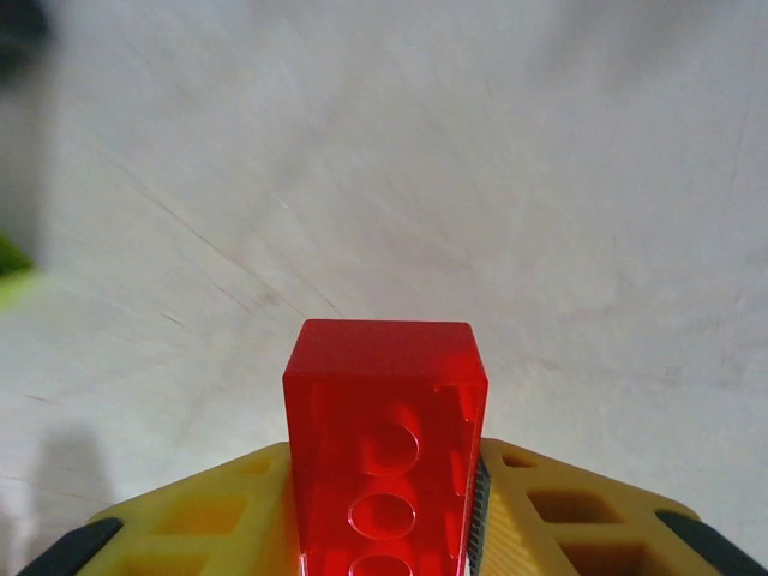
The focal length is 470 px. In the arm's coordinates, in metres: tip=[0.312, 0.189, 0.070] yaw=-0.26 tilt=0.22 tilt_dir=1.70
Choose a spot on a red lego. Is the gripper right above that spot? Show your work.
Red lego: pixel (385, 396)
Going straight down, the gripper lands at: (385, 467)
Gap right in the image ≈ 0.001 m
Gap up in the image ≈ 0.023 m
Image right, in the arm's axes = (cos(yaw), sin(yaw)) = (cos(-0.26), sin(-0.26)) = (0.966, -0.257)
Image up, in the arm's axes = (-sin(yaw), cos(yaw)) = (0.257, 0.966)
Move = gap right × image right + gap up × image up = 0.001 × (0.966, -0.257) + 0.023 × (0.257, 0.966) = (0.007, 0.022) m
Goal = tip + move = (0.312, 0.189) + (0.007, 0.022) = (0.319, 0.211) m
Length of the move = √(0.007² + 0.022²) = 0.023 m
Lined up (within 0.02 m)? 0.023 ≥ 0.02, so no
